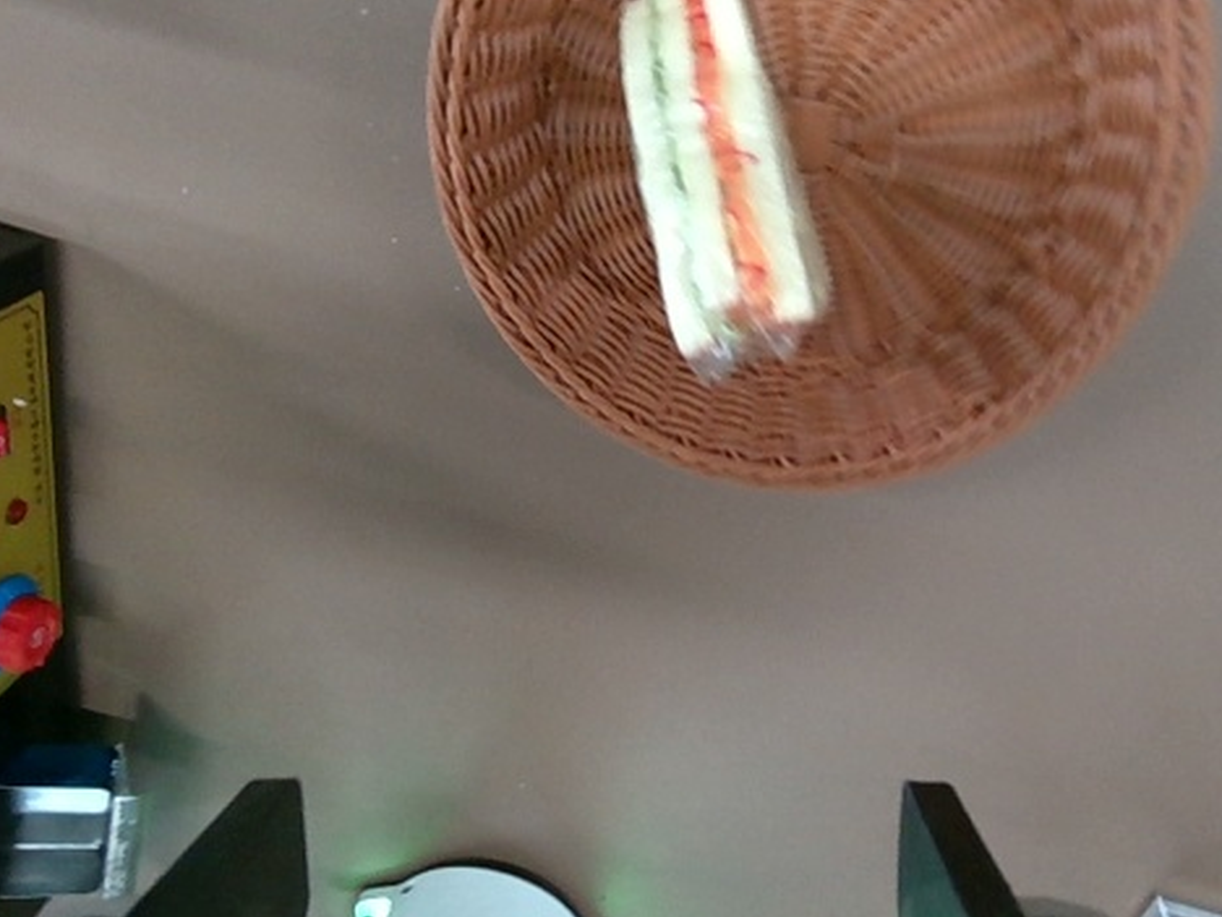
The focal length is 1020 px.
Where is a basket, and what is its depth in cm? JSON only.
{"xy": [977, 1], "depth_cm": 38.9}
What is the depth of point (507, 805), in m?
0.660
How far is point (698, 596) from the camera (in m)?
0.560
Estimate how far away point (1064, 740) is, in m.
0.576
